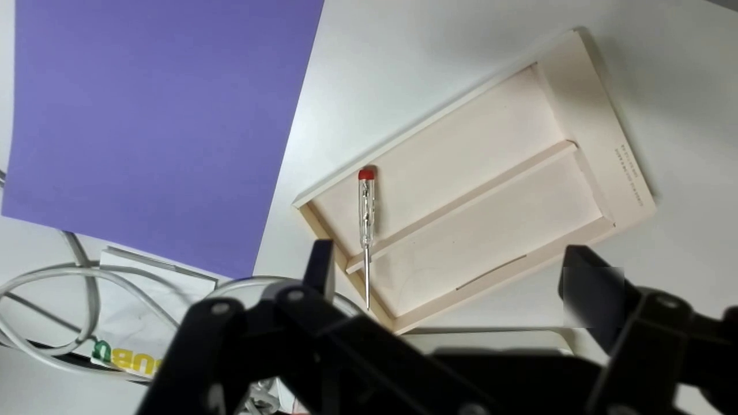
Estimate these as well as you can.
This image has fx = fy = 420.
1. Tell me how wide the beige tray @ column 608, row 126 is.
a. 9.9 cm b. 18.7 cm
b.
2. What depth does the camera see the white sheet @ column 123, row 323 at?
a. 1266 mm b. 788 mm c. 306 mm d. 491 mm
d.
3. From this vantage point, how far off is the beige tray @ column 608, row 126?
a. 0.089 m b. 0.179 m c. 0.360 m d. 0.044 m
c.
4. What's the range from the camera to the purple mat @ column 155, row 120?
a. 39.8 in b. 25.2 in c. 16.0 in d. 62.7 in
c.
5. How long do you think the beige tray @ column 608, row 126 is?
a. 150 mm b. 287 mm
b.
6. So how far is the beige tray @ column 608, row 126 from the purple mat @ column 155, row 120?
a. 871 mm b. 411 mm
b.
